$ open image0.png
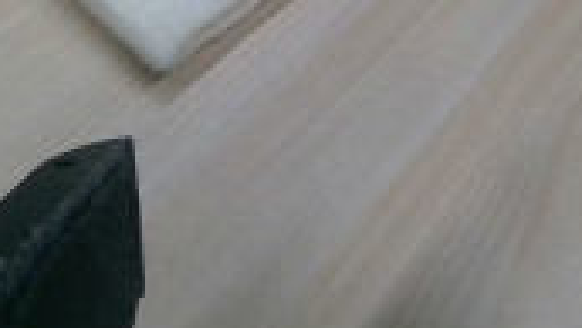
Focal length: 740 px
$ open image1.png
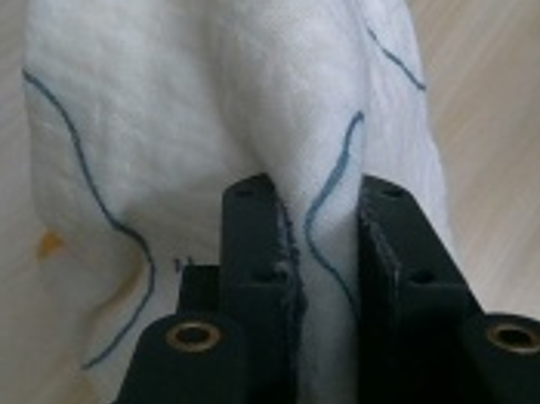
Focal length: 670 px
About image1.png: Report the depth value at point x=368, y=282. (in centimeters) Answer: 8.7
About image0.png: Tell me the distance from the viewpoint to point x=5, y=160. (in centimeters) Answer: 14.0
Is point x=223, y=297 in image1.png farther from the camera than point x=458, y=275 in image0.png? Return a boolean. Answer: false
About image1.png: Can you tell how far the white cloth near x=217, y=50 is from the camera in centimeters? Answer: 10.0
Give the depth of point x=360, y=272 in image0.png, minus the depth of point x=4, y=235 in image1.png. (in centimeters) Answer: -5.5
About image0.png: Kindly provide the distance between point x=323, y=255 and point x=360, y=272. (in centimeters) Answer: 0.8
